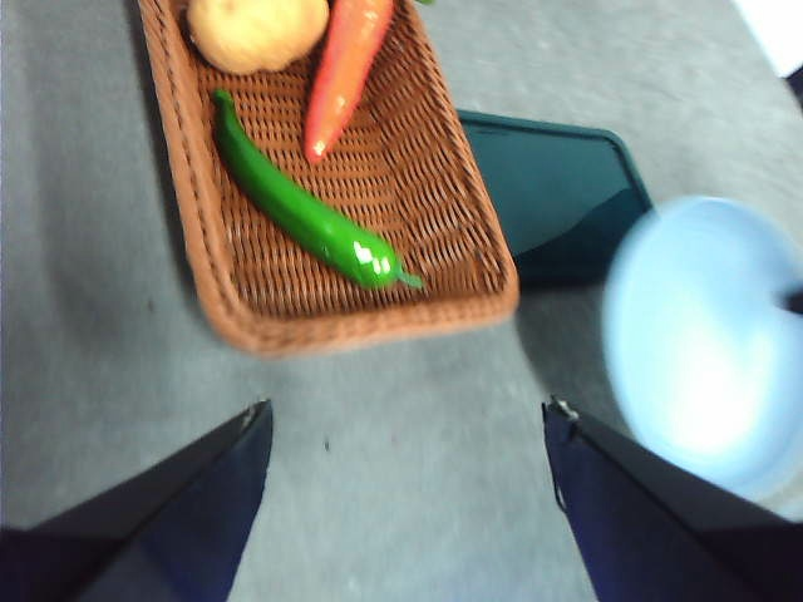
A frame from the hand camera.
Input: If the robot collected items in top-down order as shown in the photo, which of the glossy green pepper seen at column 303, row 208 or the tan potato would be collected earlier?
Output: The tan potato
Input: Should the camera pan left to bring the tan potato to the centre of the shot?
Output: Yes
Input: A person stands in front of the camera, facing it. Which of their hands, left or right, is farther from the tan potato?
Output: Left
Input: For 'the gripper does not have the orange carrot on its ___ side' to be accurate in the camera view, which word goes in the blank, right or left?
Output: Right
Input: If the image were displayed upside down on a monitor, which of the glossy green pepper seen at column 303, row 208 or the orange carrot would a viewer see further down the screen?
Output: The orange carrot
